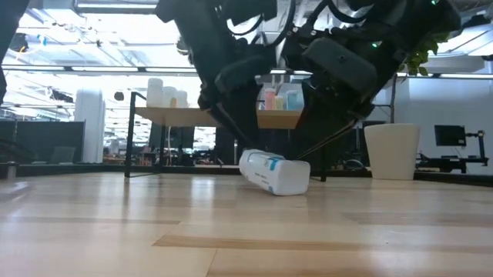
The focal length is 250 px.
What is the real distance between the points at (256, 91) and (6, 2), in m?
0.398
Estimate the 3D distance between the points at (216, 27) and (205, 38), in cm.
2.2
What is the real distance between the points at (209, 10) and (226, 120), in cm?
14.6
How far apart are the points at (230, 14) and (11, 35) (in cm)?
35.2
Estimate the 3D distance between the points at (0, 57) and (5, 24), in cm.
5.1
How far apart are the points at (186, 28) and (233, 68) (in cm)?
11.1
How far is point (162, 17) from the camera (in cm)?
33.2
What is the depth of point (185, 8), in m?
0.308
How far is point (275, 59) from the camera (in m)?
0.344
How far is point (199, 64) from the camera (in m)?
0.323
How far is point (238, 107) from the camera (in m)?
0.315
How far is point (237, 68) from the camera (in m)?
0.255
